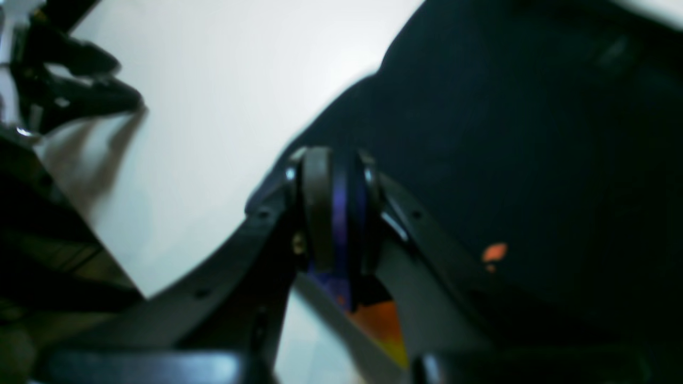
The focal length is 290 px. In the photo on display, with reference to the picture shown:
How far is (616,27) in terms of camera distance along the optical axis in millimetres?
181

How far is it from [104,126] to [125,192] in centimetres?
10.1

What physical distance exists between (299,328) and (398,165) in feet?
0.368

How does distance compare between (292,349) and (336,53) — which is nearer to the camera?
(292,349)

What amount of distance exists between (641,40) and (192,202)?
31.2 cm

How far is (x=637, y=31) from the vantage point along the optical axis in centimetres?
17.6

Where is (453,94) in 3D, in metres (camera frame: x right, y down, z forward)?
(0.074, -0.066, 0.196)

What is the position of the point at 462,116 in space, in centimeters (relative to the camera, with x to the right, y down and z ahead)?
(7.7, -4.9, 18.8)

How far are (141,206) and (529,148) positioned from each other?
0.277m

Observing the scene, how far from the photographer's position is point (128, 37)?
1.175ft

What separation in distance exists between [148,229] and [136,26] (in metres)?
0.299

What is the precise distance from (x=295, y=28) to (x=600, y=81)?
0.237 metres

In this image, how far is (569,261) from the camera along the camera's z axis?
14.2 centimetres

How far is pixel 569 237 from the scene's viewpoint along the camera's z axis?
5.74 inches

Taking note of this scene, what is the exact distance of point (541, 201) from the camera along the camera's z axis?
15.6cm

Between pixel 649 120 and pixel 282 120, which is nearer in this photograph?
pixel 649 120

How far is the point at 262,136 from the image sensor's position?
0.738ft

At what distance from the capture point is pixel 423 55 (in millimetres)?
215

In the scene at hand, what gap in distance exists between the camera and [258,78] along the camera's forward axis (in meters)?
0.256

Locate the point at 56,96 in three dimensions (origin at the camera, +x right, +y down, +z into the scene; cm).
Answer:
(-22.9, -7.7, 23.1)
